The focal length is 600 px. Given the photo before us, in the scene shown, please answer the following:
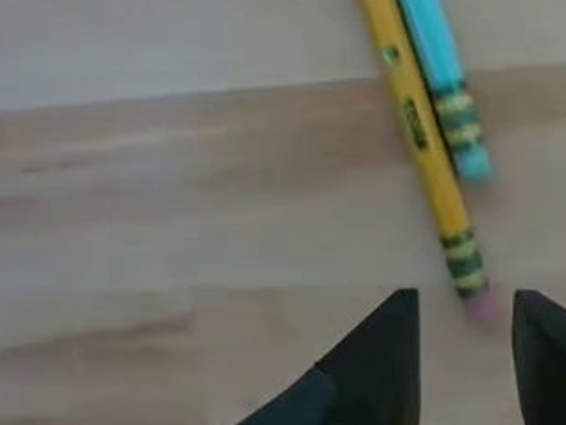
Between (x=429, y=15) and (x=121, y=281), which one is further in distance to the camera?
(x=121, y=281)

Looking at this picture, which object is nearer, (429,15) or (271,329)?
(429,15)

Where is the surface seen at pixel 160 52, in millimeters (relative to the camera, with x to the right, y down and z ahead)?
(-26, -35, 138)

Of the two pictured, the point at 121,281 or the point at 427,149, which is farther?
the point at 121,281

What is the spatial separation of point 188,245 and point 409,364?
0.267 ft

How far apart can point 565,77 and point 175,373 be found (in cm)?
11.8

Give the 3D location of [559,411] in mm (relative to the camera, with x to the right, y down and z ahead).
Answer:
(37, 27, 75)

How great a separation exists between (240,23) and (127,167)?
0.144ft

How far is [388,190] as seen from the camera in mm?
130

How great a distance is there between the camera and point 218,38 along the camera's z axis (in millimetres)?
133

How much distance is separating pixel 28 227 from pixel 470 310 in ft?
0.359

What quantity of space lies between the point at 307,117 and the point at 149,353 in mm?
75

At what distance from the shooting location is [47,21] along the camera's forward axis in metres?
0.145

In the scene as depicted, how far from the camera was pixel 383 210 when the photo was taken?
0.431 ft

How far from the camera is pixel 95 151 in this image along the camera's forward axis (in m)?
0.151

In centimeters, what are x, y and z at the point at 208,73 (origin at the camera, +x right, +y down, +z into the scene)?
(-1.5, -3.0, 13.6)

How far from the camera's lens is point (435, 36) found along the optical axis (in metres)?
0.114

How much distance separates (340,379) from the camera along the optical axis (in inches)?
2.78

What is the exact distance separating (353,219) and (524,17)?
0.056m

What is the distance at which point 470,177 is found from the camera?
0.119 meters

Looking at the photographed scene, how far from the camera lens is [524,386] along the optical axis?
91 millimetres
